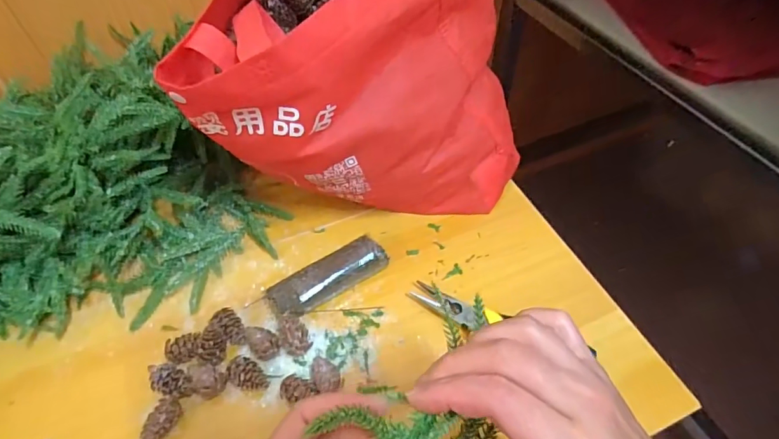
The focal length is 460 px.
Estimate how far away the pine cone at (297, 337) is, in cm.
38.4
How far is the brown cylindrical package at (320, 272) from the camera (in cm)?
42.6
